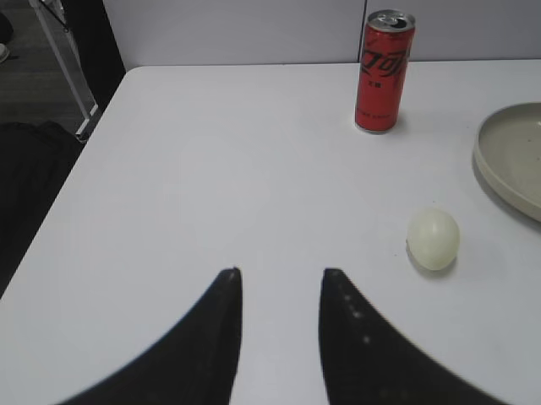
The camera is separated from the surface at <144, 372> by 68 millimetres.
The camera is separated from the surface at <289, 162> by 496 millimetres.
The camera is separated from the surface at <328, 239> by 412 millimetres.
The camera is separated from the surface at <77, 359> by 356 millimetres.
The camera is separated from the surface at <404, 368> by 72 millimetres.
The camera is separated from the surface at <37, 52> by 2464 millimetres.
